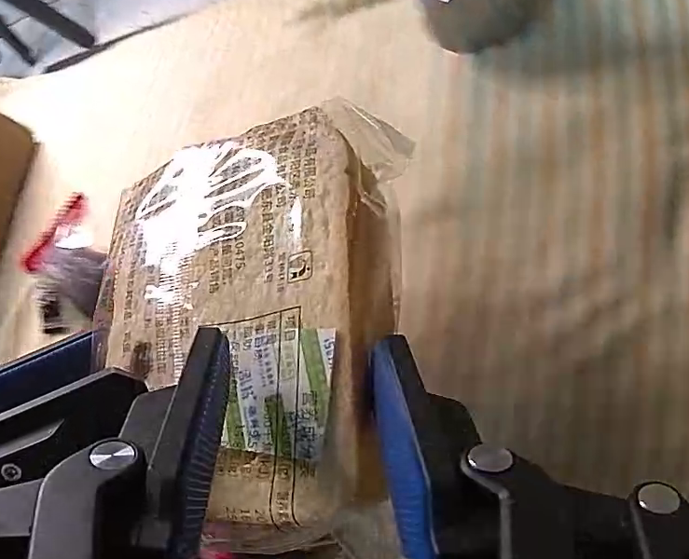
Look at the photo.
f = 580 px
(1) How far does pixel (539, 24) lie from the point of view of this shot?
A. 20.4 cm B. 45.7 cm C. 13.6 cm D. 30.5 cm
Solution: A
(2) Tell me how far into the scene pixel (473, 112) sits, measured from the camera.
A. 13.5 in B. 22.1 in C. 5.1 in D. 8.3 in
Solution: D
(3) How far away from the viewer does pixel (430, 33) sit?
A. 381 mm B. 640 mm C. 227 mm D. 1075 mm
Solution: C
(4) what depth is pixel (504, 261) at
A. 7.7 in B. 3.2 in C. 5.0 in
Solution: A
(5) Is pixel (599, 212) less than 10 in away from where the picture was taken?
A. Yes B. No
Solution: A
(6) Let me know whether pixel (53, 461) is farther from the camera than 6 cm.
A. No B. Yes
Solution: B
